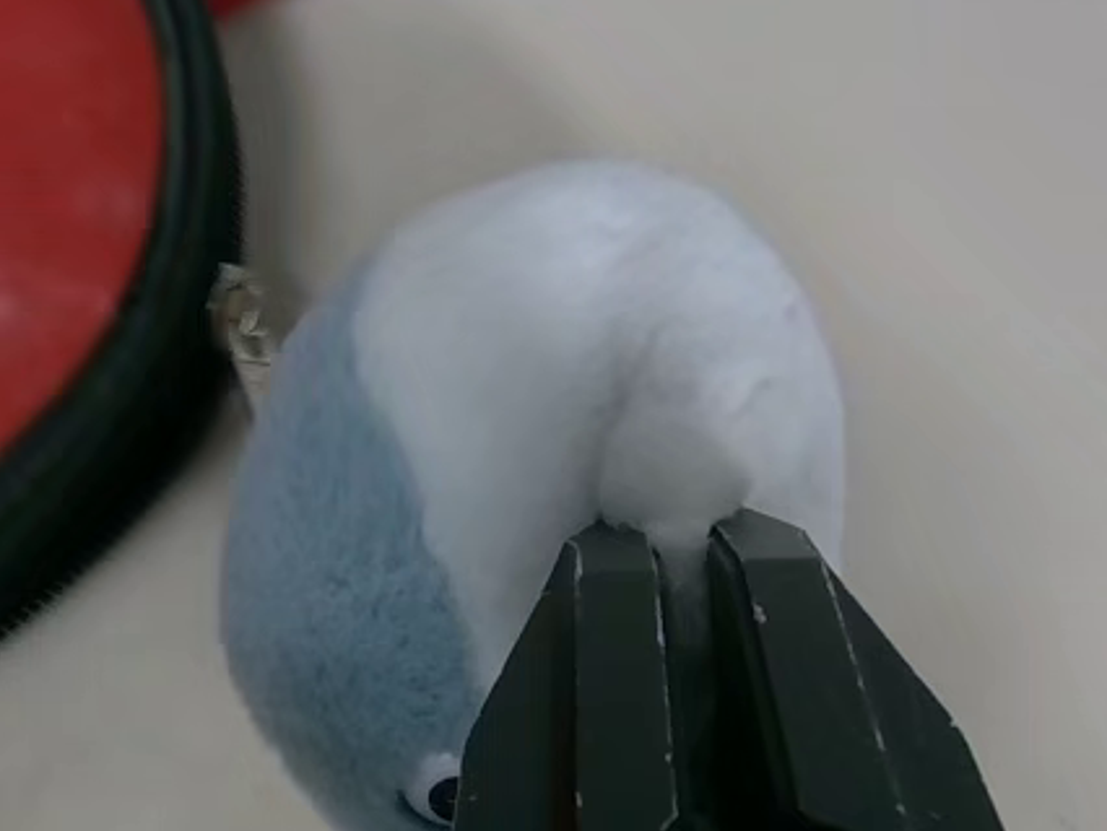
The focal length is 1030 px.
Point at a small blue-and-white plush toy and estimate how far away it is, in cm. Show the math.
Location: (513, 388)
Opposite edges: (247, 708), (781, 257)
Size in pixels = √((781 − 247)² + (708 − 257)²) = 699 px
Physical size ≈ 7.0 cm
Distance from the camera = focal length × physical size ÷ size in pixels = 1030 × 7.0 ÷ 699 = 10.3 cm
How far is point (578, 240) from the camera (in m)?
0.102
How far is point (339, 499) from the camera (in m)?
0.097
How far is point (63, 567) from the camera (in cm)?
15.2
